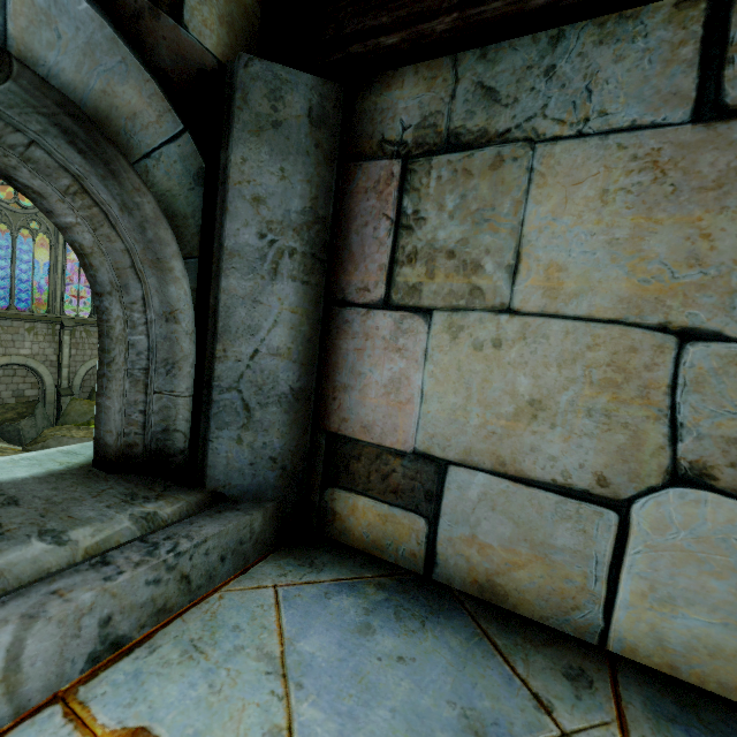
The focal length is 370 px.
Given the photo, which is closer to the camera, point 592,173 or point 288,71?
point 592,173

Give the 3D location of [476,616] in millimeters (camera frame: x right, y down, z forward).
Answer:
(274, 632, 938)

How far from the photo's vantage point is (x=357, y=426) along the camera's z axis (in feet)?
3.86

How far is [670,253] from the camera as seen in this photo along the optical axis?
81 cm

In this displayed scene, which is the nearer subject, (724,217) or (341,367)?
(724,217)

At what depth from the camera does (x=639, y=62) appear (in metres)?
0.83

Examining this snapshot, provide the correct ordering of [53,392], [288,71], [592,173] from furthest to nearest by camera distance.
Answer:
[53,392] → [288,71] → [592,173]

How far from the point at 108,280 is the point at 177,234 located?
0.76ft

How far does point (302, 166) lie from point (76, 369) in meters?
30.5

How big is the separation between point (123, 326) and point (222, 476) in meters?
0.52

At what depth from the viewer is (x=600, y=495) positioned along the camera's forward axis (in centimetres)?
88

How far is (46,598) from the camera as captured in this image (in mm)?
659

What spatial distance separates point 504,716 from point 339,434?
30.0 inches

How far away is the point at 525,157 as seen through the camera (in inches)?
36.9

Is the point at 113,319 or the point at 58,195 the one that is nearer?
the point at 58,195

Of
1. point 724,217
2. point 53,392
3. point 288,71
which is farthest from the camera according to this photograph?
point 53,392

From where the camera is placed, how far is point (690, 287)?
79 centimetres

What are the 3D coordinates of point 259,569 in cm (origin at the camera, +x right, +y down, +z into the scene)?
(-30, 56, 103)

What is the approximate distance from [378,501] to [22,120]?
1.25 metres

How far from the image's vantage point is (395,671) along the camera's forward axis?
76 cm

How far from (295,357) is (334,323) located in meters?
0.19

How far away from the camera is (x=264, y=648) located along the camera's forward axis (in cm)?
78

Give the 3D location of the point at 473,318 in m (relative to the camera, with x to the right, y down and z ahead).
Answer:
(0.29, -0.14, 1.00)
